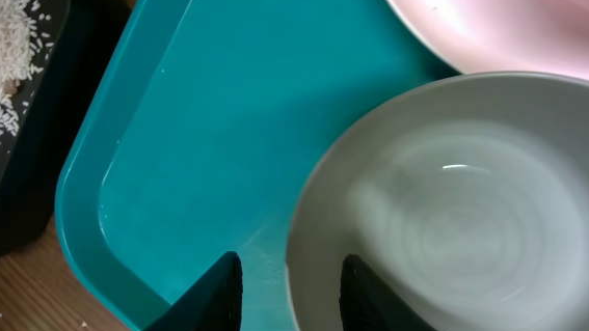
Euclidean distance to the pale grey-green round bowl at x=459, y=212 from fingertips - 7.7 cm
